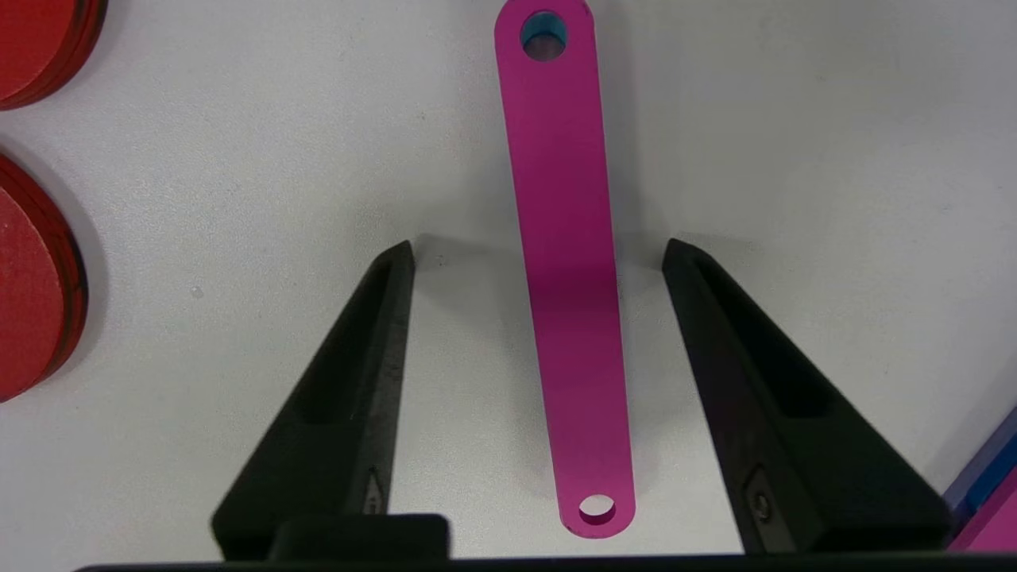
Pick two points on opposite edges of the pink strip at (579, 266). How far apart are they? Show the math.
Actual span ~ 1.9 cm
Endpoints: (527, 271), (614, 263)
Span in the image = sqrt((614 - 527)**2 + (271 - 263)**2) = 87 px
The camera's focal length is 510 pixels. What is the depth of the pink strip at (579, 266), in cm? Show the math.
Depth = focal length * actual span / span in the image = 510 * 1.9 / 87 = 11.1 cm
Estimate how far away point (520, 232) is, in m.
0.113
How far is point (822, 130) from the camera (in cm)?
11.8
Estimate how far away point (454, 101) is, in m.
0.117
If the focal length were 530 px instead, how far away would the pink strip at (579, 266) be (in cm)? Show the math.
Depth = focal length * actual span / span in the image = 530 * 1.9 / 87 = 11.6 cm
